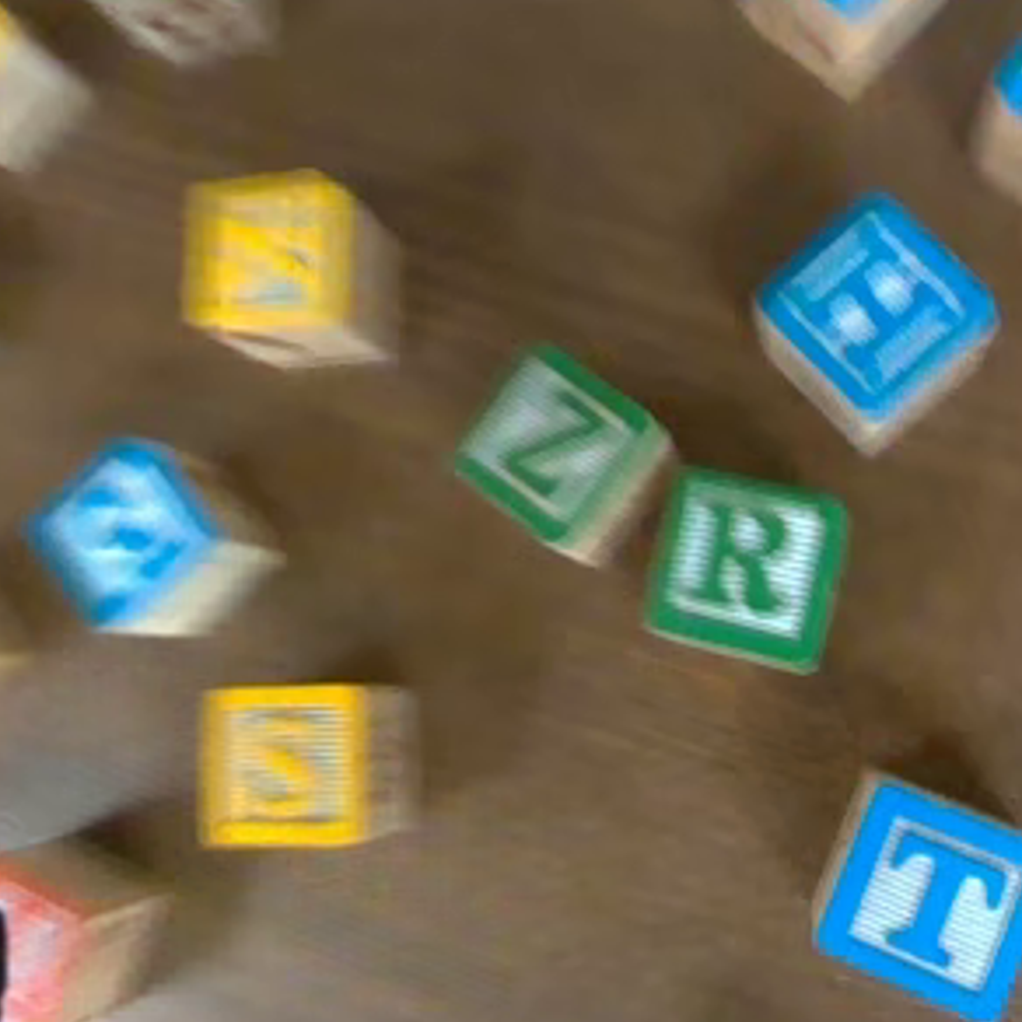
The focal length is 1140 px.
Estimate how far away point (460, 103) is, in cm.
26.3
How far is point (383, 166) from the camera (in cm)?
26.6
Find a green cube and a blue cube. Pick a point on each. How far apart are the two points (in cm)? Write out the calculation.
Green cube: at (747, 561), depth ~ 20.2 cm
Blue cube: at (936, 883), depth ~ 18.8 cm
Difference across the image ~ 6.0 cm
Depth difference = 20.2 - 18.8 = 1.4 cm
Total distance = sqrt(difference across the image**2 + depth difference**2) = sqrt(6.0**2 + 1.4**2) = 6.2 cm
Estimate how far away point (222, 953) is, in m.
0.249
